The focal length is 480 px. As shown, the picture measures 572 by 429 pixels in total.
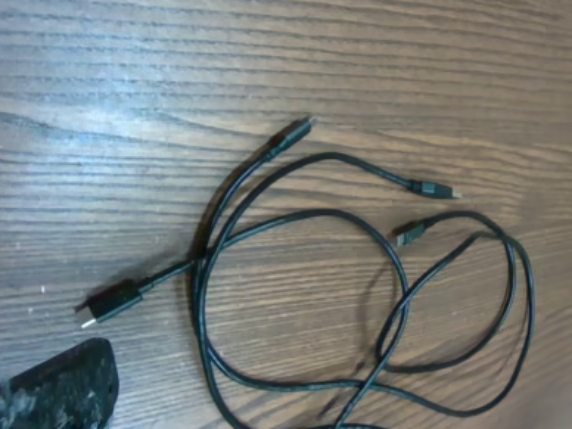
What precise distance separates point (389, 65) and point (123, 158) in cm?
18.2

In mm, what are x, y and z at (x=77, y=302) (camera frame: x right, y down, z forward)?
(-99, 42, 249)

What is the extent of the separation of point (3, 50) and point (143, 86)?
0.057m

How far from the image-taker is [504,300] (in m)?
0.409

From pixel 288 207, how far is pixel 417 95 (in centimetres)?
13.0

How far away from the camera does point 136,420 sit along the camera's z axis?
0.884ft

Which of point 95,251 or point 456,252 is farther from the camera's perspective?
point 456,252

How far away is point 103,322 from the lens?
10.08 inches

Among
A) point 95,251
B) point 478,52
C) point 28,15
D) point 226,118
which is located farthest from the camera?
point 478,52

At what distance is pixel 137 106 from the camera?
0.250 metres

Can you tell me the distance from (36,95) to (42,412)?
18.7 cm

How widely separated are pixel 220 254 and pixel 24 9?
0.147m

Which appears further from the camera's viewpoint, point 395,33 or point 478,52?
point 478,52

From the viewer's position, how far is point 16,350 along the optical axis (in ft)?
0.788

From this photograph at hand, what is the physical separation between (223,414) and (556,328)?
0.353 metres

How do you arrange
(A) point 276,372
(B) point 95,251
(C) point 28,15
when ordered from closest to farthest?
(C) point 28,15 < (B) point 95,251 < (A) point 276,372

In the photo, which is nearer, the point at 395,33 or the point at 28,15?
the point at 28,15

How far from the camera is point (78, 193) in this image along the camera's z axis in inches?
9.58

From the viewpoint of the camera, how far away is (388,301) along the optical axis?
34.4cm

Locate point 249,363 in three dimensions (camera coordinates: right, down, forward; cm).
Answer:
(-2.0, 8.9, 29.7)

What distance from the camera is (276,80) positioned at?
28.3cm

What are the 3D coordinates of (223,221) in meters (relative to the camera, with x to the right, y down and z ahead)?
(-0.034, 0.004, 0.279)

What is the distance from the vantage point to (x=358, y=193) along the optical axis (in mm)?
320
